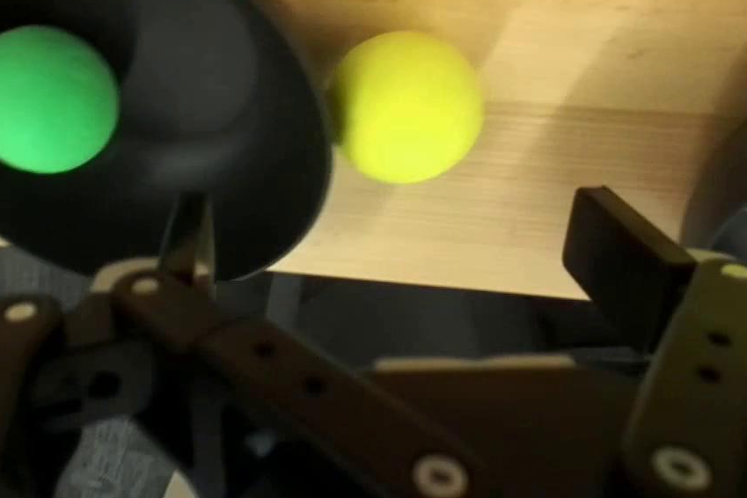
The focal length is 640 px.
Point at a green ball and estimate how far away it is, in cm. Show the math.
Pixel: (40, 98)
Edges: (39, 25), (39, 173)
Span in the image = 173 - 25 = 148 px
Real span ≈ 5.7 cm
Distance = focal length · real span / span in the image = 640 · 5.7 / 148 = 24.6 cm
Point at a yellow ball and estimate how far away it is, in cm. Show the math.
Pixel: (412, 106)
Edges: (395, 31), (420, 181)
Span in the image = √((420 - 395)² + (181 - 31)²) = 152 px
Real span ≈ 5.7 cm
Distance = focal length · real span / span in the image = 640 · 5.7 / 152 = 24.0 cm
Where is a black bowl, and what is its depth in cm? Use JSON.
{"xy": [195, 54], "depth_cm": 27.9}
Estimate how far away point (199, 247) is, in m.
0.132
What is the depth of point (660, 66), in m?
0.257
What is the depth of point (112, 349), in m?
0.105
